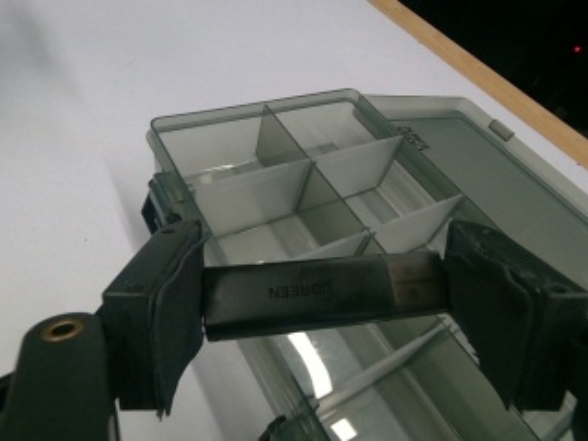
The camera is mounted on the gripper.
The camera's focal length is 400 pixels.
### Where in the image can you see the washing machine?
not in frame

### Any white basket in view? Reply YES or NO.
NO

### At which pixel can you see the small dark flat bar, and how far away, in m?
<318, 293>, 0.08 m

